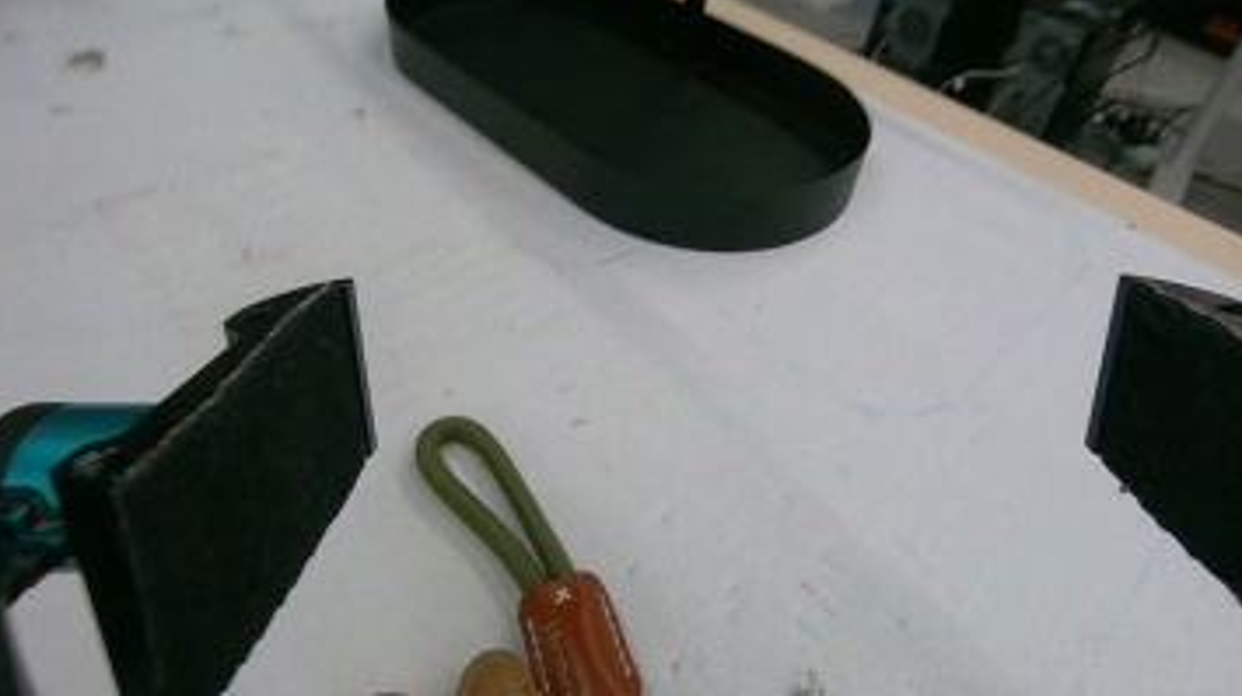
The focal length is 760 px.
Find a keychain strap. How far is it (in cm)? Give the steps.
Pixel: (537, 564)
Edges: (470, 526), (522, 479)
Apparent size = √((522 - 470)² + (526 - 479)²) = 70 px
Physical size ≈ 1.9 cm
Distance from the camera = focal length · physical size / apparent size = 760 · 1.9 / 70 = 20.6 cm
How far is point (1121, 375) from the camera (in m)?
0.089
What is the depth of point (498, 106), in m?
0.348
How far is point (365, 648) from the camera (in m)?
0.186
